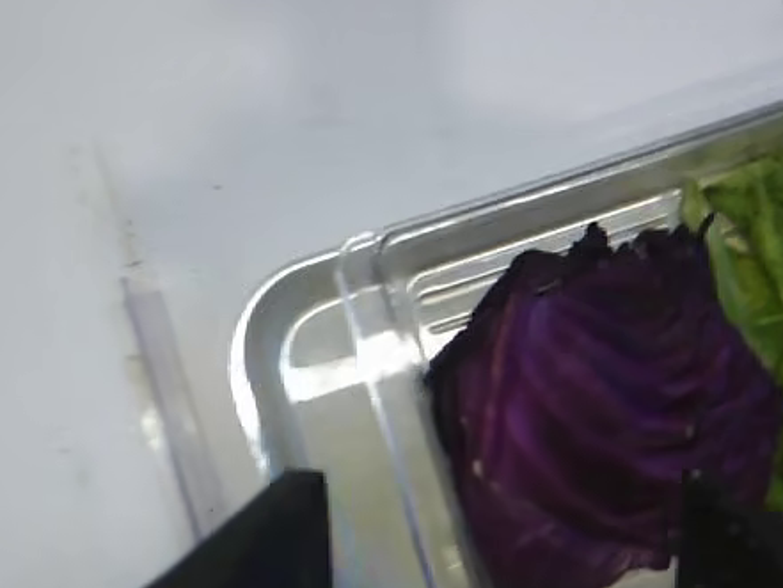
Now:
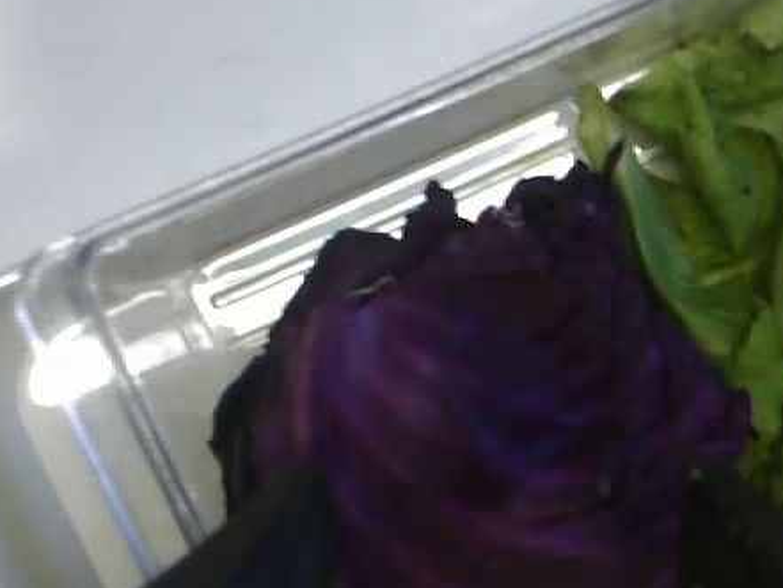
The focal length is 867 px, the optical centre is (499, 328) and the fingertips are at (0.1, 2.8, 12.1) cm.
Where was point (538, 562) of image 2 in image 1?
[639, 484]
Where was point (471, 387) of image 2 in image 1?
[607, 357]
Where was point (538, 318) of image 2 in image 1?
[653, 318]
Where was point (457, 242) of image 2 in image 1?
[604, 262]
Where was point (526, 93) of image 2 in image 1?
[647, 180]
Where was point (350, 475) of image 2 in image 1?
[518, 407]
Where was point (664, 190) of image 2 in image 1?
[735, 258]
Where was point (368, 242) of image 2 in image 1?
[545, 258]
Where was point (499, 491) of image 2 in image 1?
[620, 428]
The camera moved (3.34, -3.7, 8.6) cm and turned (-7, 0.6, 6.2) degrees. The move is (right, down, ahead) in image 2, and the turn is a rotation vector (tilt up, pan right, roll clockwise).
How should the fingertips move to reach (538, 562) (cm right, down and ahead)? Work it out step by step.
Match in image 1: (639, 484)
Lens distortion: small
Corrected for the turn = (639, 484) rotated by (7, -0.6, -6.2) degrees = (638, 361)
Disparity in y = 361 − 562 = -201 px
Pixels from centre = 361 − 328 = 33 px
Depth = (focal length × move down − pixels from centre × move ahead) ÷ disparity = (867 × (-3.7) − 33 × 8.6) ÷ (-201) = (-3207.9 − 283.8) ÷ (-201) = -3491.7 ÷ (-201) = 17.4 cm
Right of the camera = (x − centre x) × depth ÷ focal length = (538 − 499) × 17.4 ÷ 867 = 0.8 cm
Down from the camera = (y − centre y) × depth ÷ focal length = (562 − 328) × 17.4 ÷ 867 = 4.7 cm
From the fingertips = (right, down, depth) − fingertips = (0.8, 4.7, 17.4) − (0.1, 2.8, 12.1) = (0.7, 1.9, 5.3) cm
Is that point where the fingertips would close? no
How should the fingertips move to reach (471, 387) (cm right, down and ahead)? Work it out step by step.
Match in image 1: (607, 357)
Lens distortion: small
Corrected for the turn = (607, 357) rotated by (7, -0.6, -6.2) degrees = (595, 240)
Disparity in y = 240 − 387 = -147 px
Pixels from centre = 240 − 328 = -88 px
Depth = (focal length × move down − pixels from centre × move ahead) ÷ disparity = (867 × (-3.7) − (-88) × 8.6) ÷ (-147) = (-3207.9 − (-756.8)) ÷ (-147) = -2451.1 ÷ (-147) = 16.7 cm
Right of the camera = (x − centre x) × depth ÷ focal length = (471 − 499) × 16.7 ÷ 867 = -0.5 cm
Down from the camera = (y − centre y) × depth ÷ focal length = (387 − 328) × 16.7 ÷ 867 = 1.1 cm
From the fingertips = (right, down, depth) − fingertips = (-0.5, 1.1, 16.7) − (0.1, 2.8, 12.1) = (-0.6, -1.7, 4.6) cm
Is that point where the fingertips would close? no
